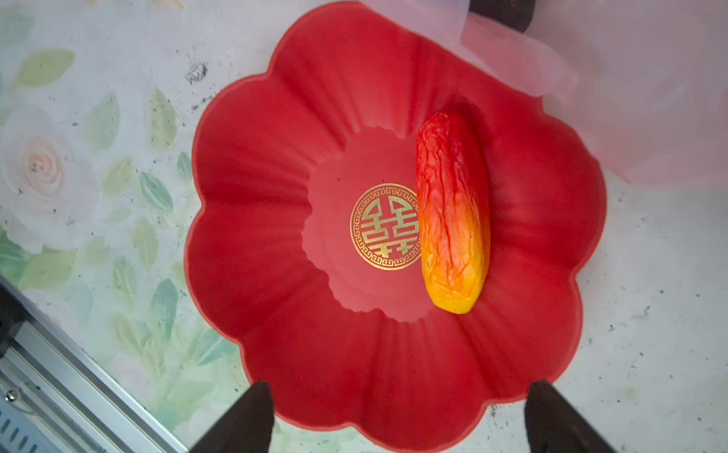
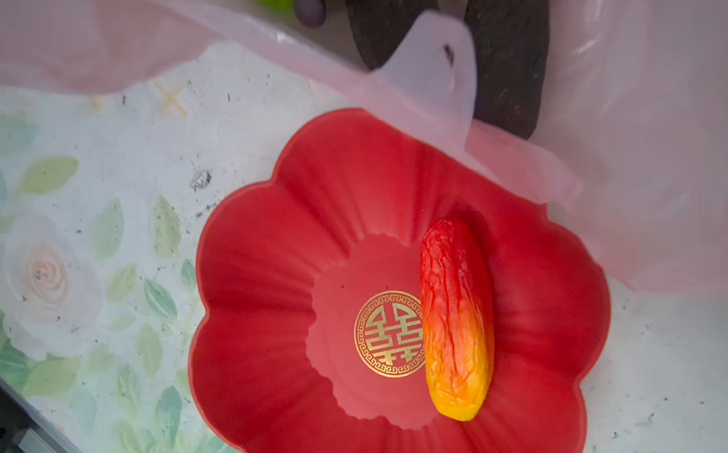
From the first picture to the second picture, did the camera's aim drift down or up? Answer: up
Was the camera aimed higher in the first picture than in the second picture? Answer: no
